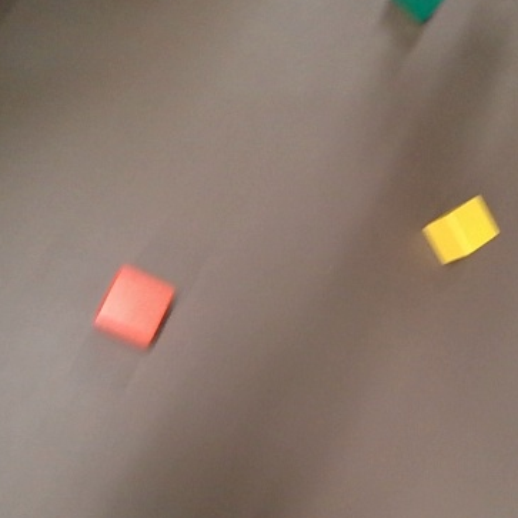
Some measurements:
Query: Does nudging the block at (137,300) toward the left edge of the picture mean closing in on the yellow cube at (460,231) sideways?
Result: no
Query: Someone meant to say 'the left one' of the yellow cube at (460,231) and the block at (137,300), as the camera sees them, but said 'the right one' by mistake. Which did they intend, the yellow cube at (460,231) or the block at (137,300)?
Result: the block
